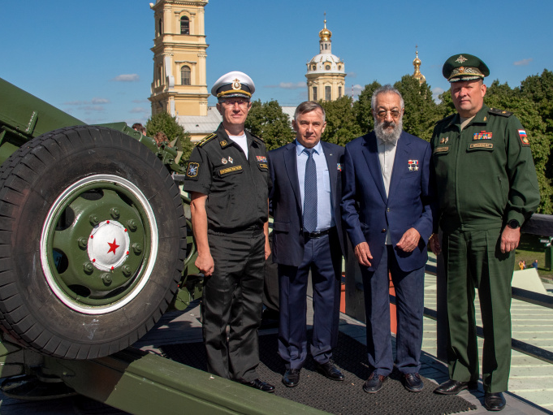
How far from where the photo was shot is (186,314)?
5.74 meters

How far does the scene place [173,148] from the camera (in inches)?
219

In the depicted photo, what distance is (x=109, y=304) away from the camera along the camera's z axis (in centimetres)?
255

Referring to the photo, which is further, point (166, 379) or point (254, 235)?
point (254, 235)

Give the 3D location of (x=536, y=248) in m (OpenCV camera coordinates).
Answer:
(16.53, 2.63, 37.33)

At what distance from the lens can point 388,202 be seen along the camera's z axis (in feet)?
12.1

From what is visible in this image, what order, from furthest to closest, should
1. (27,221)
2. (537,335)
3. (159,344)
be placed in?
(537,335) > (159,344) > (27,221)

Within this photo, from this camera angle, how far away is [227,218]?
3.49m

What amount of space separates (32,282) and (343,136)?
2153 inches

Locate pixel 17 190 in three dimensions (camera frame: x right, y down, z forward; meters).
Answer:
(-0.99, -0.07, 2.23)

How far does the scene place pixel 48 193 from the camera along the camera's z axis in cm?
232

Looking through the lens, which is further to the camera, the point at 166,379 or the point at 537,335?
the point at 537,335

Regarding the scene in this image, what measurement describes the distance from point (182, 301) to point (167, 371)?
138 cm

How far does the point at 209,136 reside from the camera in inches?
140

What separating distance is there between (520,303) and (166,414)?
32.6 ft

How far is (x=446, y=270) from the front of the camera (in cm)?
371

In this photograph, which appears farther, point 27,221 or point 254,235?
point 254,235

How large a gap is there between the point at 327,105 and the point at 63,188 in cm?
6141

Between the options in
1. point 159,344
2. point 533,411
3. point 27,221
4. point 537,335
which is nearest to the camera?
point 27,221

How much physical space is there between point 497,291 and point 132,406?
2.12m

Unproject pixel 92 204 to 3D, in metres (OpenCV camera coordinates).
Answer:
(-0.80, -0.01, 2.53)

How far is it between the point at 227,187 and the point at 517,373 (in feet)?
7.95

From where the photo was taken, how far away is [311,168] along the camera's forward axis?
3.93 m
